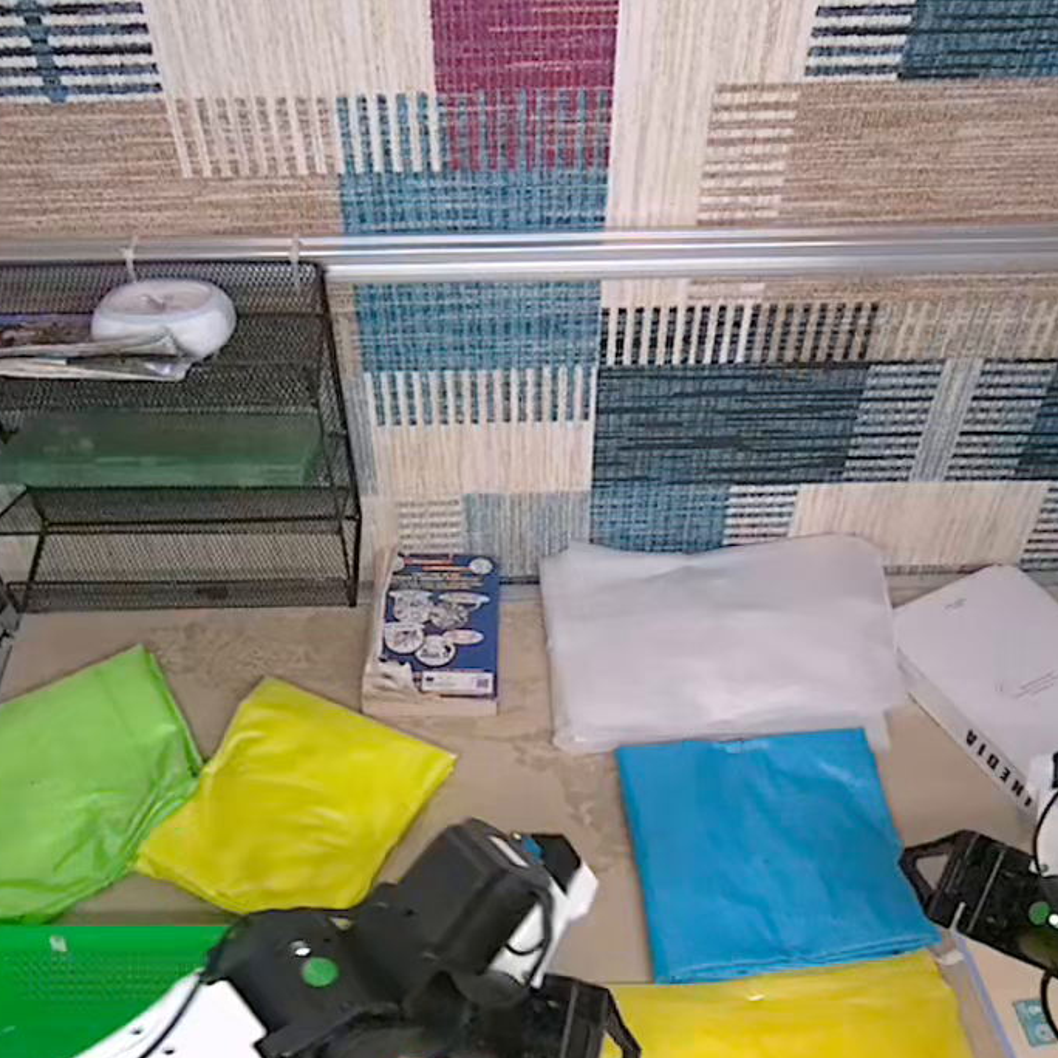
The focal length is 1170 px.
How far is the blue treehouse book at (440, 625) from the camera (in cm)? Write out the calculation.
Endpoints: (378, 625), (501, 625)
Physical size ≈ 12.3 cm
Apparent size = 501 − 378 = 123 px
Distance = focal length × physical size / apparent size = 1170 × 12.3 / 123 = 117.0 cm
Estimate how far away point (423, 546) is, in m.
1.217
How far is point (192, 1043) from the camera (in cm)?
49.7
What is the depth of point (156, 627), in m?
1.206
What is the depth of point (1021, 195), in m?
0.946
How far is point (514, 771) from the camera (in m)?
1.087
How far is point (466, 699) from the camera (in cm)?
110.5
